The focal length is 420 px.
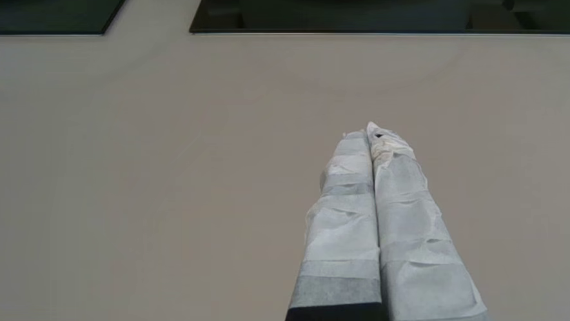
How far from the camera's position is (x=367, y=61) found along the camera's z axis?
1.081 ft

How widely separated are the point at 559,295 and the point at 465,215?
6.3 cm

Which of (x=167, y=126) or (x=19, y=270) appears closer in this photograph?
(x=19, y=270)

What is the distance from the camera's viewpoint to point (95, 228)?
261 mm

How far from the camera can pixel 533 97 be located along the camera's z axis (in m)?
0.284

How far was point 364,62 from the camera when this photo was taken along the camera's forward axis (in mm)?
330

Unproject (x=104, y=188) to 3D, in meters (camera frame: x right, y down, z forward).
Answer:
(-0.114, 0.018, 0.281)

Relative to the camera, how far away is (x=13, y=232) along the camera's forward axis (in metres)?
0.267

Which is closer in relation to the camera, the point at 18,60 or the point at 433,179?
the point at 433,179

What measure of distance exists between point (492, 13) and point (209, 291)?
327mm

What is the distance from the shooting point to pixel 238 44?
362 mm

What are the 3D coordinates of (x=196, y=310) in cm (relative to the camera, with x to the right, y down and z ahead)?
(-4.5, 7.8, 22.1)

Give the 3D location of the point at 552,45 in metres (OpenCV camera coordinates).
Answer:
(0.221, -0.095, 0.316)

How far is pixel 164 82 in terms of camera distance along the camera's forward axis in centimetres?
34.0

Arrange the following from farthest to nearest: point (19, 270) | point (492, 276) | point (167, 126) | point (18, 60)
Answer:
point (18, 60) → point (167, 126) → point (19, 270) → point (492, 276)

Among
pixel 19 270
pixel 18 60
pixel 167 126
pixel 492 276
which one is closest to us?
pixel 492 276

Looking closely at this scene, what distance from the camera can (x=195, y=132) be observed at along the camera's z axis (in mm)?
302

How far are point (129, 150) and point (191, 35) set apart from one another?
133mm

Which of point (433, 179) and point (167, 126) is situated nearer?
point (433, 179)

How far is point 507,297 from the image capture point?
201 millimetres

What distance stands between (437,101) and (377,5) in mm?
135

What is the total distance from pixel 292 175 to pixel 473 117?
0.135 meters

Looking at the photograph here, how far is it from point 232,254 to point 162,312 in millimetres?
45
